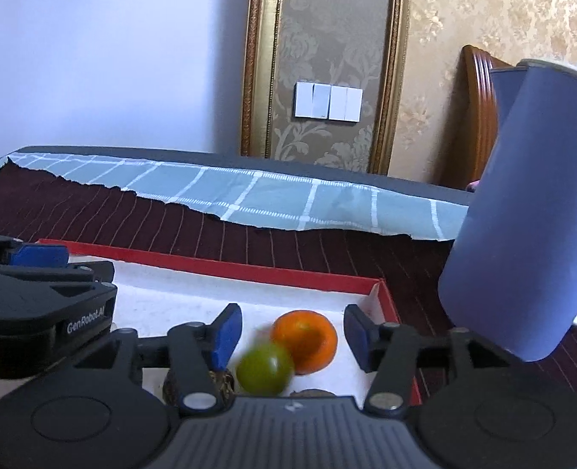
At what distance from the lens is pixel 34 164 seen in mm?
517

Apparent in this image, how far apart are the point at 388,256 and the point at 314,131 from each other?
555 mm

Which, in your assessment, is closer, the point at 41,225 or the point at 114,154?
the point at 41,225

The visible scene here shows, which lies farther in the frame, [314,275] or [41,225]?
[41,225]

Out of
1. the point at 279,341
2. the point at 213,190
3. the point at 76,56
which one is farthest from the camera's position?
the point at 76,56

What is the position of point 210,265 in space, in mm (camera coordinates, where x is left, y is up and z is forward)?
(60, -23, 238)

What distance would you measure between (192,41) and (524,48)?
1109 mm

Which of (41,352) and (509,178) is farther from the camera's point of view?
(509,178)

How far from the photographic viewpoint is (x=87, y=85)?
2.383 ft

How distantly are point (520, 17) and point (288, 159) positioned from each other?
0.999 metres

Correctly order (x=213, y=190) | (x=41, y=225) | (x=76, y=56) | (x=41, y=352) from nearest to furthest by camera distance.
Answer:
(x=41, y=352)
(x=41, y=225)
(x=213, y=190)
(x=76, y=56)

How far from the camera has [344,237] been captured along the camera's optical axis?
1.109 feet

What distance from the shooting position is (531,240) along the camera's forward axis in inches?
7.02

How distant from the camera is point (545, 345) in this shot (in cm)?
19.1

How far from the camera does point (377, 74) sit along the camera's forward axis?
2.409ft

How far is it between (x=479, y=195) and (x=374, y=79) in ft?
2.076

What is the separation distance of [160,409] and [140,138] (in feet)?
3.070

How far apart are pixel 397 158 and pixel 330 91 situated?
1.015 feet

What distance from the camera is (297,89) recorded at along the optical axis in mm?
729

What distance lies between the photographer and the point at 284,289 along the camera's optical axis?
242mm

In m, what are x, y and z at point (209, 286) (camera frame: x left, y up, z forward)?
(0.062, -0.041, 0.243)

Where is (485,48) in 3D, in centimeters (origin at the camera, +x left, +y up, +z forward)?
(-63.6, 60.0, 75.0)

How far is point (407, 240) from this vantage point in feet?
1.124
